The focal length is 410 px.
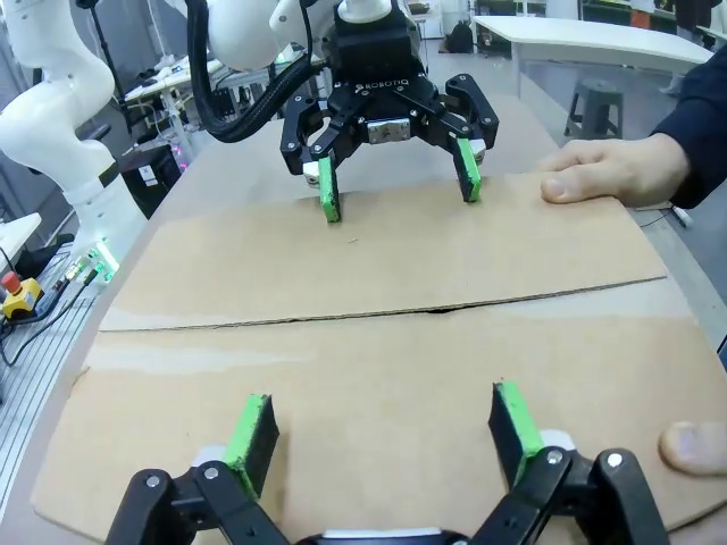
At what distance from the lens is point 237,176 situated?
22.89 inches

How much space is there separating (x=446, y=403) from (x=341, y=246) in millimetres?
120

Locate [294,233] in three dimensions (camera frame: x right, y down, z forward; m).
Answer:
(-0.046, -0.031, 0.266)

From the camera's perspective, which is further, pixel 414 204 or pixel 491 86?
pixel 491 86

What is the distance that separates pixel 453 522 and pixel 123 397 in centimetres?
17.2

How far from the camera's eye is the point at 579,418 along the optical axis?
0.15 m

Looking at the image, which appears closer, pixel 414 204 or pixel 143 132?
pixel 414 204

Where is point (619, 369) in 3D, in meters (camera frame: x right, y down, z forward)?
(0.114, 0.039, 0.157)

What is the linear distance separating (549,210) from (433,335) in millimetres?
124

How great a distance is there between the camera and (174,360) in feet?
0.66

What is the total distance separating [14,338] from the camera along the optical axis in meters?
0.61

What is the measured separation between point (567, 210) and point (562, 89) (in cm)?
336.1

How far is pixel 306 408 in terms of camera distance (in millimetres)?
172

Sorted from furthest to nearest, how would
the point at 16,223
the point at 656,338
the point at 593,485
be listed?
the point at 16,223 > the point at 656,338 > the point at 593,485

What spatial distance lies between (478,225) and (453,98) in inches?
4.41

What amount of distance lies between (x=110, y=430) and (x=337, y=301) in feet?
0.46

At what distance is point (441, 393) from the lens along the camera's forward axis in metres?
0.17

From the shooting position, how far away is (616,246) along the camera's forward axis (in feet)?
0.69

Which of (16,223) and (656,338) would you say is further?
(16,223)

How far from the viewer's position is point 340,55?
25.5 cm

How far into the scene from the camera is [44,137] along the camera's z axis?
429 millimetres

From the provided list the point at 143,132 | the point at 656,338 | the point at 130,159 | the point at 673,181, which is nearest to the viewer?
the point at 656,338

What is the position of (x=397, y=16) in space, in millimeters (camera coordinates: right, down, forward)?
(23, -185, 246)
